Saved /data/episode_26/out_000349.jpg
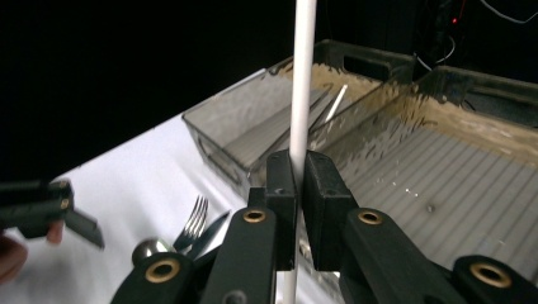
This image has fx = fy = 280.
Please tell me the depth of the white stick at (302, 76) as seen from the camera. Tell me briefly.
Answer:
That's 8.4 cm.
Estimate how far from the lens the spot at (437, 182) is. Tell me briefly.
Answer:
The spot at (437, 182) sits about 28.2 cm away.
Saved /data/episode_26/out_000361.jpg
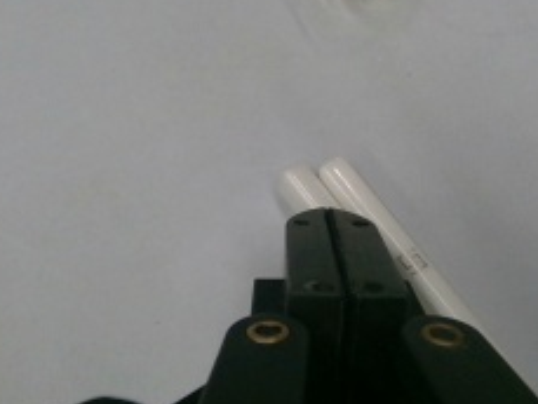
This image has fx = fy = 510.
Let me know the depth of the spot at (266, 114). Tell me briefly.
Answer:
Somewhere near 13.0 cm.
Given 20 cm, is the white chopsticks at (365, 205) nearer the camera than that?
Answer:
Yes.
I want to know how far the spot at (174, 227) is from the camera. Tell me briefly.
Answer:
The camera is 11.9 cm from the spot at (174, 227).
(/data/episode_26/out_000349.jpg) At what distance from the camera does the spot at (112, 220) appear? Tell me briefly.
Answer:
Approximately 33.4 cm.
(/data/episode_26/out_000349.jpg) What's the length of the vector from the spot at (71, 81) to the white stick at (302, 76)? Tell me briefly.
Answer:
Straight line: 74.2 cm.
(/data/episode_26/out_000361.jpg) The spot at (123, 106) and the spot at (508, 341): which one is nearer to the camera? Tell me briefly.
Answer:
Pretty sure it's the spot at (508, 341).
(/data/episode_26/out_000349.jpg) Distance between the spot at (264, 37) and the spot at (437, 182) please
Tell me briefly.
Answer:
approx 89.8 cm
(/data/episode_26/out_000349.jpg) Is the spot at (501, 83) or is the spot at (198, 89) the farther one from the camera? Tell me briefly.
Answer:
Looks like the spot at (198, 89).
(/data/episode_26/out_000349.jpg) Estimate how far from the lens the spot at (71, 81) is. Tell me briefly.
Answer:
That's 63.9 cm.
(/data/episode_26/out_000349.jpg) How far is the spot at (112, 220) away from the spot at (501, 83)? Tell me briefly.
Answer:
They're about 45.3 cm apart.
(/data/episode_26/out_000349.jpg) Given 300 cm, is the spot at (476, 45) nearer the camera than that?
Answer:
Yes.
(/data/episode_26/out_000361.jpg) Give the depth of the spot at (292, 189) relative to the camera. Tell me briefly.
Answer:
11.7 cm or so.
